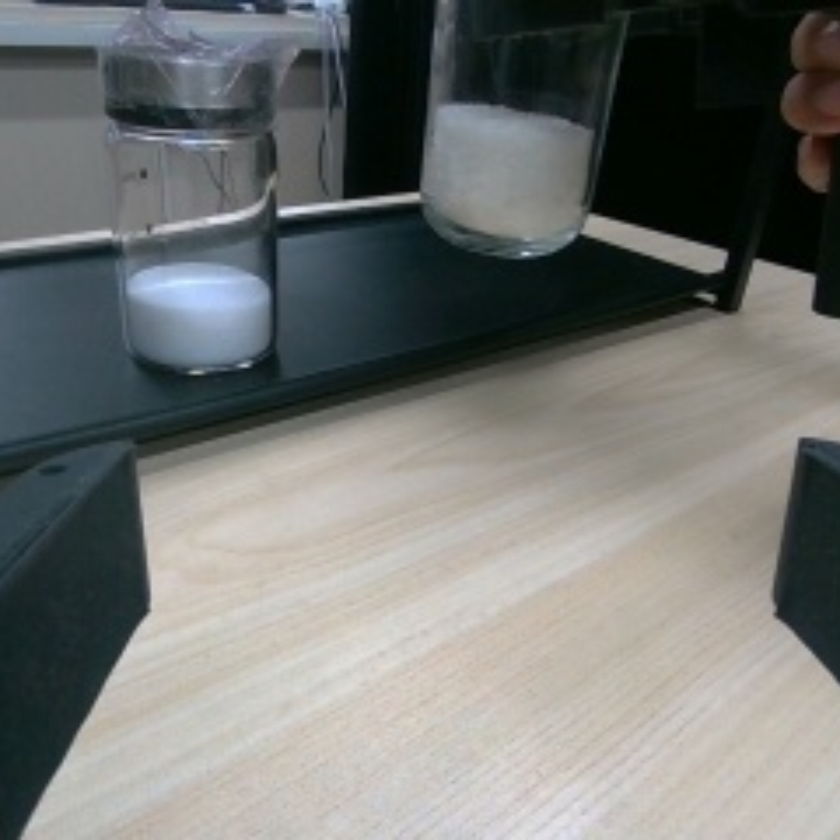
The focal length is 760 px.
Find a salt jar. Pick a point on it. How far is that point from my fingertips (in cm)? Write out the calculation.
Where the fingertips would meet: at (463, 471), depth ≈ 11.4 cm
Salt jar: at (190, 89), depth ≈ 23.4 cm
Forward = object depth − fingertip depth = 23.4 − 11.4 = 12.0 cm
Right of the fingertips ≈ -7.4 cm
Down from the fingertips ≈ -11.0 cm
Straight-line distance = √(forward² + right² + down²) = √(12.0² + (-7.4)² + (-11.0)²) = 17.9 cm
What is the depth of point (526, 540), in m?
0.22
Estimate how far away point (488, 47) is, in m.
0.22
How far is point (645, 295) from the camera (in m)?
0.38
